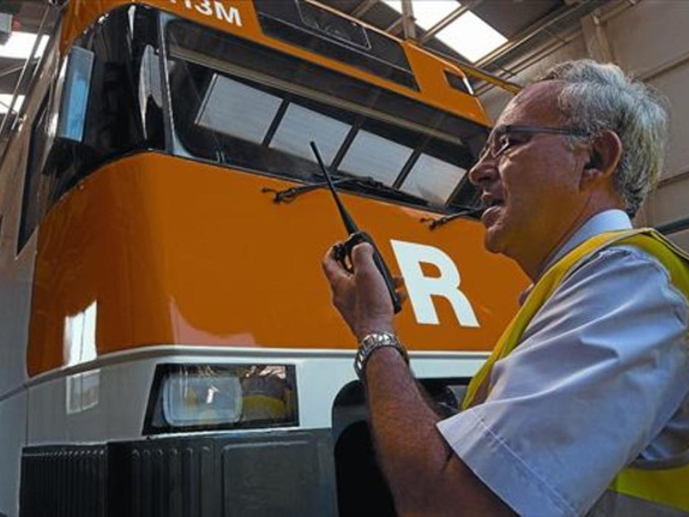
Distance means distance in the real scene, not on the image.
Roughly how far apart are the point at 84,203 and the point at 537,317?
1387mm

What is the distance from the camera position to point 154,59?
2013 mm

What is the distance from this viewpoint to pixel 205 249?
5.58 feet

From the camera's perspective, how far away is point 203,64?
2148 millimetres

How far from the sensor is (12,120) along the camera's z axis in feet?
11.7

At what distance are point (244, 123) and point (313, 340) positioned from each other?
0.79 metres

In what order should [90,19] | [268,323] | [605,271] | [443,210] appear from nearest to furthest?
[605,271] < [268,323] < [90,19] < [443,210]

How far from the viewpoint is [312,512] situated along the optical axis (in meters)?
1.56

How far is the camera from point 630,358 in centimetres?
82

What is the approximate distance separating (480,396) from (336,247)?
395 millimetres

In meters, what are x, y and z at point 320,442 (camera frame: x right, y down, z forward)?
(-0.06, 0.43, 1.63)

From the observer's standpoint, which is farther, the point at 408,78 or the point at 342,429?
the point at 408,78

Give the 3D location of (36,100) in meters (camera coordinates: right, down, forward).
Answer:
(-1.27, -0.65, 2.85)

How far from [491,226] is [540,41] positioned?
6.28 meters

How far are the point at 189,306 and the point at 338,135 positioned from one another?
1050 mm

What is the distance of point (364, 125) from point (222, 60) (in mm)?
590

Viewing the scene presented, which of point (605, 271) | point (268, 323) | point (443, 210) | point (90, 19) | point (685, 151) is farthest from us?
point (685, 151)

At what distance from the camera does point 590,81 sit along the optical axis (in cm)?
119

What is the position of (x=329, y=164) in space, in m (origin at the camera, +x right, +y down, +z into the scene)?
(-0.05, -0.32, 2.33)

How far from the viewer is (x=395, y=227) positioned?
2.20 m

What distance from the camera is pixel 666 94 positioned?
598 cm

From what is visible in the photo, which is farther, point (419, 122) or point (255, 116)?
point (419, 122)
